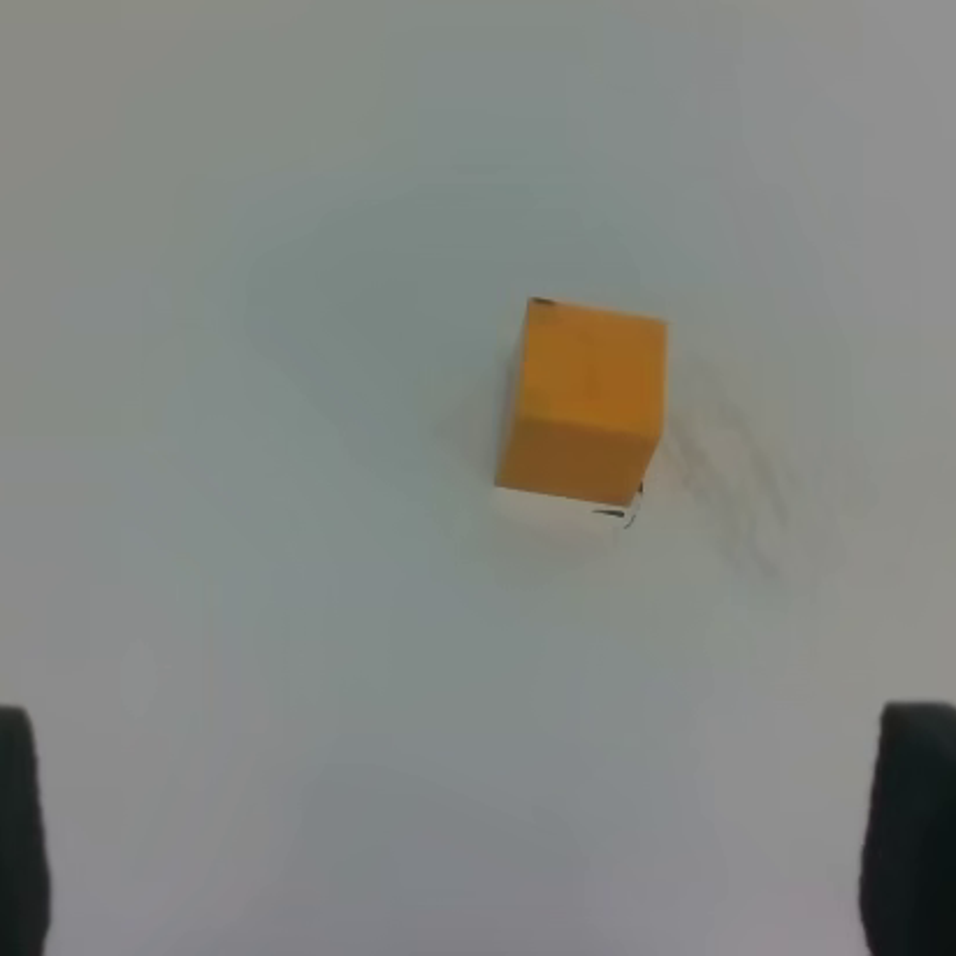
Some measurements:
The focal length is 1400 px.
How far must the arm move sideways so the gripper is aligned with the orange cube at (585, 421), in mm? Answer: 38 right
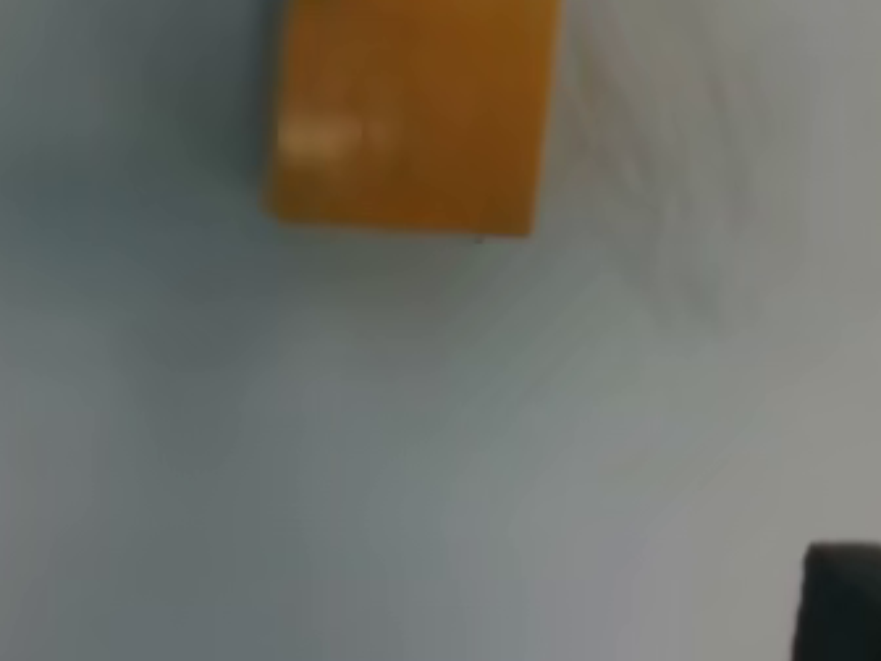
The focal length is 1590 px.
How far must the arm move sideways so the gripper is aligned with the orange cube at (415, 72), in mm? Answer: 17 right
